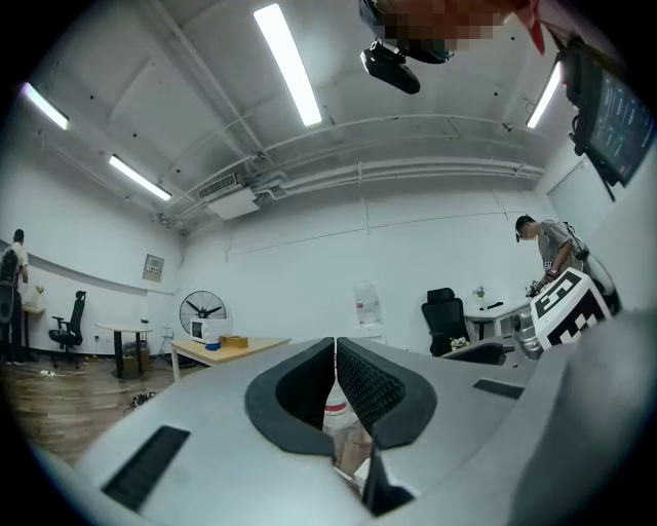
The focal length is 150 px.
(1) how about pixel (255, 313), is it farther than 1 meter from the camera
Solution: Yes.
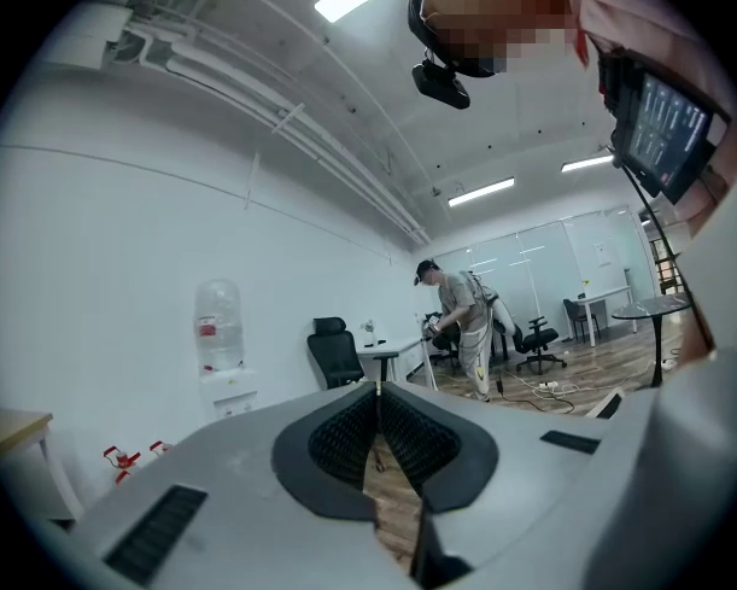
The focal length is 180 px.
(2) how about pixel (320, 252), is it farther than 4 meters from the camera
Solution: No.
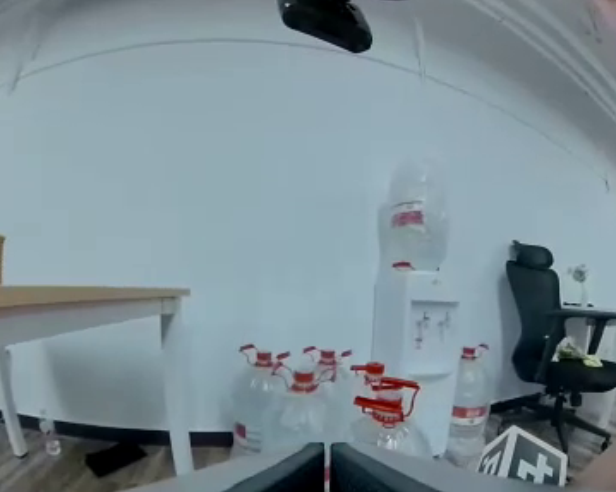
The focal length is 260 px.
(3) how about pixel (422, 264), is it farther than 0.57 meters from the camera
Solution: Yes.
